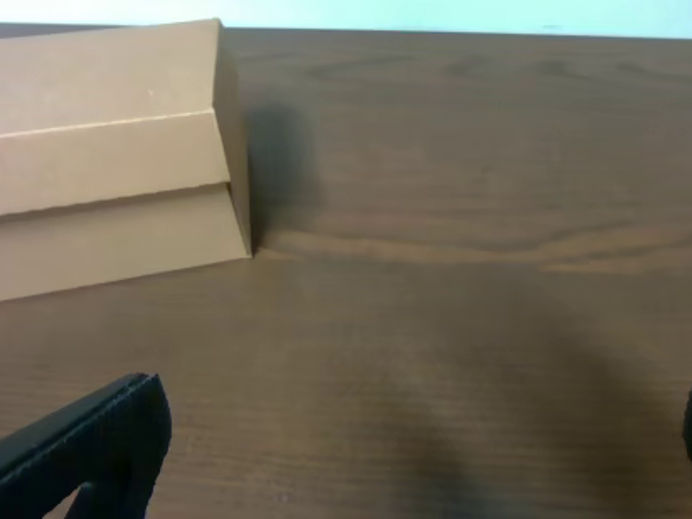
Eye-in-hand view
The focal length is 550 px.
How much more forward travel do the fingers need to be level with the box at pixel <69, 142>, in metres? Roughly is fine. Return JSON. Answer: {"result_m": 0.17}
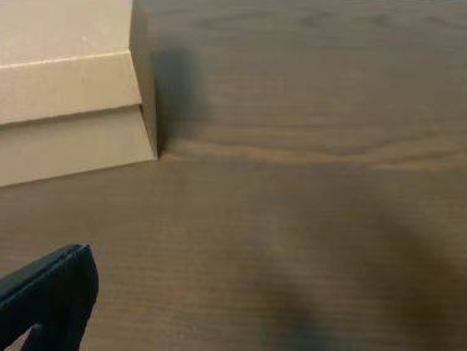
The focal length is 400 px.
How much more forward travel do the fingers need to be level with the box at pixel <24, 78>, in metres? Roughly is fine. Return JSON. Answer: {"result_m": 0.17}
